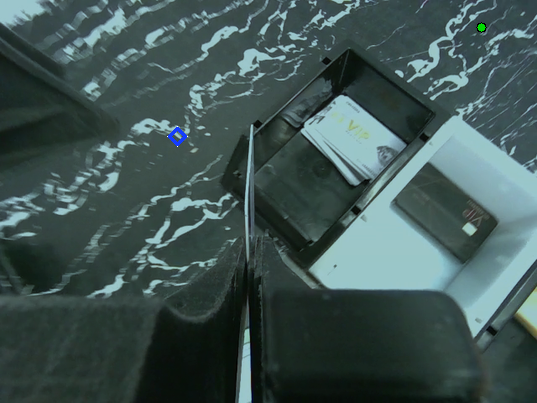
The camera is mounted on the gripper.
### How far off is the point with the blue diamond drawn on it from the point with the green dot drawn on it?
38.7 cm

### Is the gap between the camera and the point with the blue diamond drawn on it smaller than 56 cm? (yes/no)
yes

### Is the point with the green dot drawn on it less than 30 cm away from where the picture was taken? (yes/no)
no

